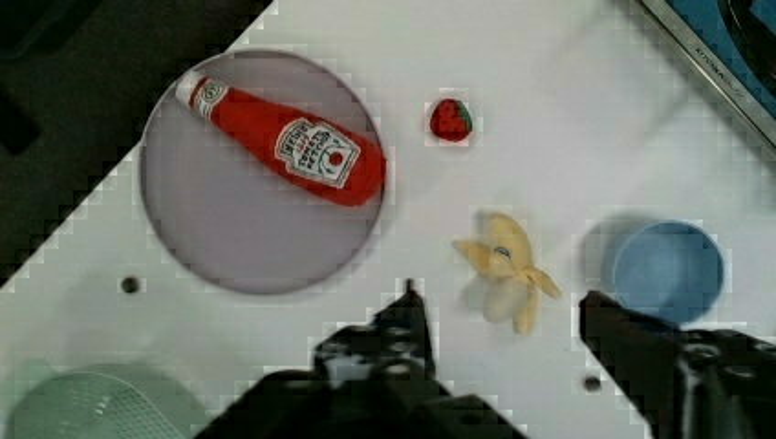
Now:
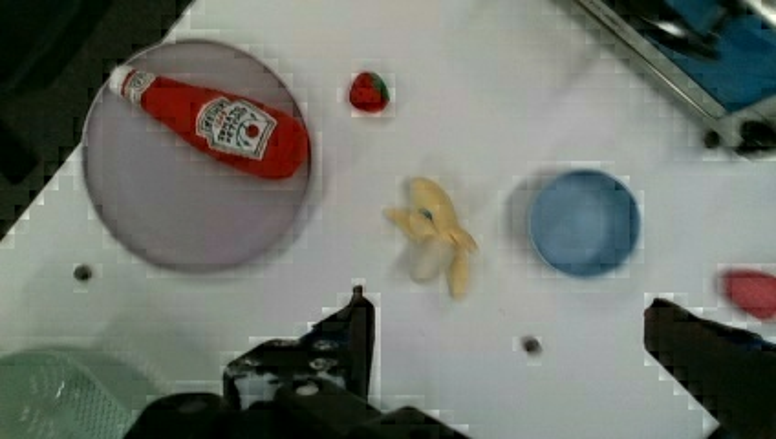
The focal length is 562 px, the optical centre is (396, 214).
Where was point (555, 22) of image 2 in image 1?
out of view
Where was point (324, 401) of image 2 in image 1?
on the gripper
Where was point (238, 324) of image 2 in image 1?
[118, 240]
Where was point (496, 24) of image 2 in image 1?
out of view
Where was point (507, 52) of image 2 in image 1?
out of view
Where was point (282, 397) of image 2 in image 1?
on the gripper
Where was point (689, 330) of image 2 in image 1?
on the gripper
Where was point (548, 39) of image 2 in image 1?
out of view
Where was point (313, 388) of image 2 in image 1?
on the gripper
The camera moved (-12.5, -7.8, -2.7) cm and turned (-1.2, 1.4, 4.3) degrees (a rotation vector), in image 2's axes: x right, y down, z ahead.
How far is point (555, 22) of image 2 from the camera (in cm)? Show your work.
Same point in image 1: out of view, so can't triangulate
Depth by eye ~ 59.8 cm
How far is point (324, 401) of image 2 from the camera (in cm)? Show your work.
Same point in image 1: it moves with the camera, so can't triangulate
Depth by eye ~ 9.7 cm
